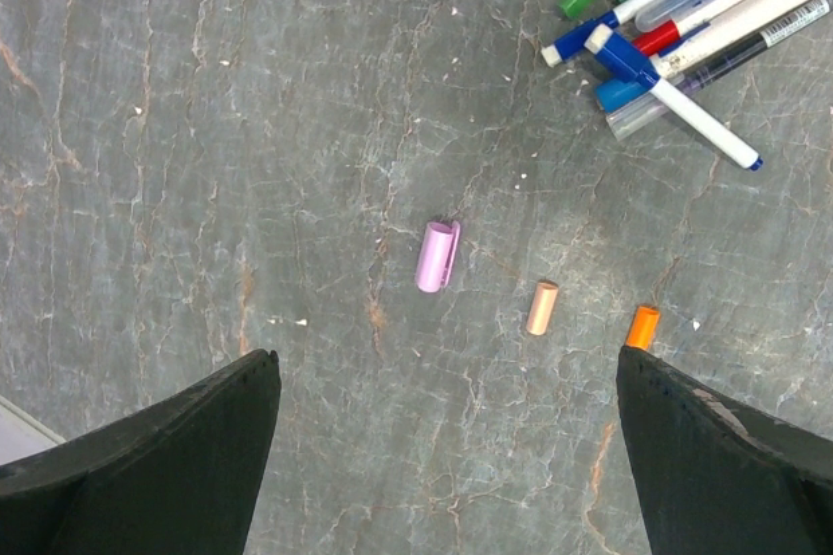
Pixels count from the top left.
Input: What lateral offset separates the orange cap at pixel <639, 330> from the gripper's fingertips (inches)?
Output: Right: 4.4 in
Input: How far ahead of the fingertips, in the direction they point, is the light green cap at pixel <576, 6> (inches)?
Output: About 9.0 in
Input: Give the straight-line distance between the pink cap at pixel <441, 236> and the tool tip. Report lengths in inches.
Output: About 7.8 in
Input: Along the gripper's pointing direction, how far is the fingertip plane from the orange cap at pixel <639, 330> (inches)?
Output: About 4.4 in
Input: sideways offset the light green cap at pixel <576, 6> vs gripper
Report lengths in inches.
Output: Right: 2.7 in
